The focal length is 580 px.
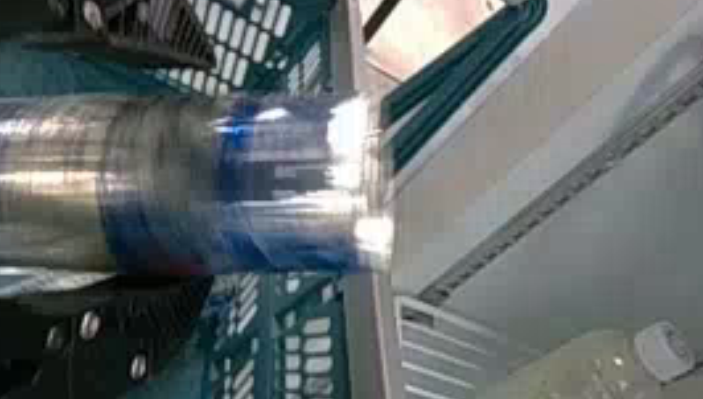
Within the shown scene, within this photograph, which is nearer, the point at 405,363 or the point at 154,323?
the point at 154,323

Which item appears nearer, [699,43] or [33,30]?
[33,30]

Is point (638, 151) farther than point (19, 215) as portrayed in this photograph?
Yes

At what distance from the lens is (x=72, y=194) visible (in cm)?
14.5

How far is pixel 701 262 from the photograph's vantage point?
1.334 feet

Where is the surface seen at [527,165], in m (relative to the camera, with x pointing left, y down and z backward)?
(-0.109, -0.022, -0.349)

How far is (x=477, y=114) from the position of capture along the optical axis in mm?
327

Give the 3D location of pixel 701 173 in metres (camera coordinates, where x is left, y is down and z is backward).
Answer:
(-0.221, -0.016, -0.343)

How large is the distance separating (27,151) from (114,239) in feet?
0.102

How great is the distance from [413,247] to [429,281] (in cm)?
3.9

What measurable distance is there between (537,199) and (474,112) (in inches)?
3.27

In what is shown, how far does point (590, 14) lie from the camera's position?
0.277 m

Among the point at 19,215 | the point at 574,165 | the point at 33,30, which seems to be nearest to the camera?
the point at 33,30

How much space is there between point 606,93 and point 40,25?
27.8cm

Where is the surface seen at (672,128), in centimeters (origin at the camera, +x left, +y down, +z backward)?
(-18.8, -4.2, -32.0)

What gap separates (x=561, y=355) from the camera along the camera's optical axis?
0.358 m

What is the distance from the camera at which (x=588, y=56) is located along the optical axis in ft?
0.962

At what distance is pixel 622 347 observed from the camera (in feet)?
1.101

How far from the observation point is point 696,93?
30.2cm

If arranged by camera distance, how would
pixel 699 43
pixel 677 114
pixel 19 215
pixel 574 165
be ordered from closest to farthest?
pixel 19 215, pixel 699 43, pixel 677 114, pixel 574 165

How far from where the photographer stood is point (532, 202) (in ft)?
1.213

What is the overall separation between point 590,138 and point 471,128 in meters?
0.072

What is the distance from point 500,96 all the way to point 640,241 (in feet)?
0.548
